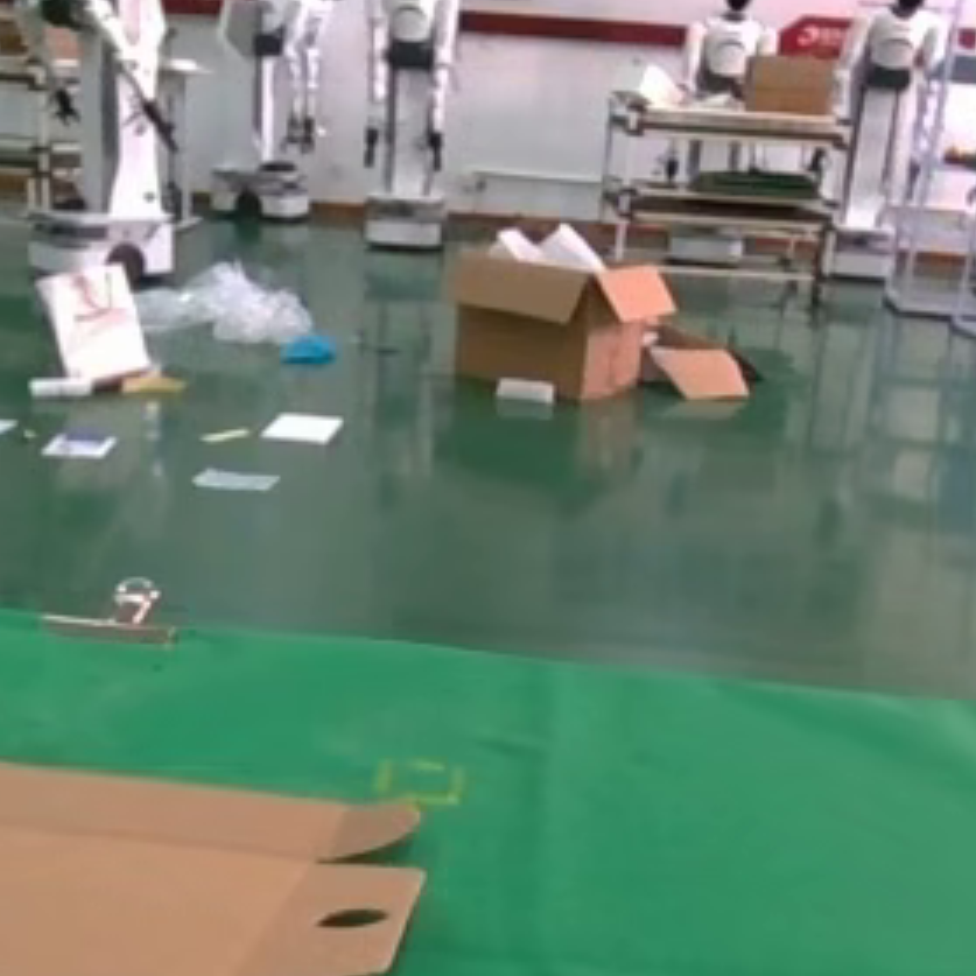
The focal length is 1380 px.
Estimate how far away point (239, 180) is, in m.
5.94
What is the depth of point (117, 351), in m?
3.90
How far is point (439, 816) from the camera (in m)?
0.60
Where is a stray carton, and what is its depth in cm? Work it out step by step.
Position in the image: (557, 327)
Opposite edges: (456, 320), (644, 336)
Size in pixels = √((644 - 456)² + (336 - 320)²) = 189 px
Actual size ≈ 57.8 cm
Depth = focal length · actual size / size in pixels = 1380 · 57.8 / 189 = 422.0 cm
